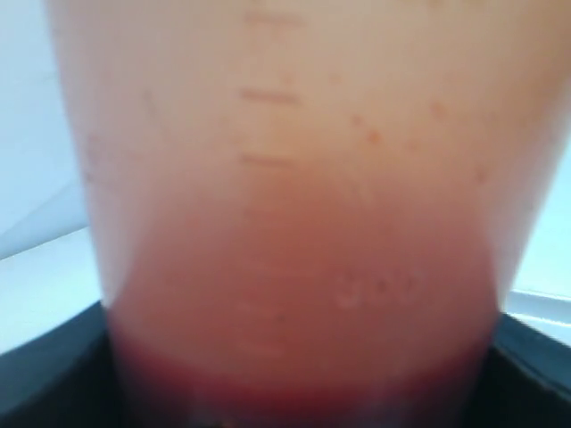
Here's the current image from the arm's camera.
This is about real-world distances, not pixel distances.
<question>what is distance between the spot at pixel (18,133) and the spot at pixel (28,97)</question>
<answer>roughly 1.2 inches</answer>
<question>Please determine how far apart the spot at pixel (62,239) and the spot at pixel (537,316) are.</question>
<answer>roughly 16.6 inches</answer>
<question>Are the camera and the spot at pixel (18,133) separated by more than 6 inches? Yes or no?</question>
<answer>yes</answer>
<question>Which has the lower depth value, the spot at pixel (537,316) or the spot at pixel (62,239)?</question>
<answer>the spot at pixel (537,316)</answer>
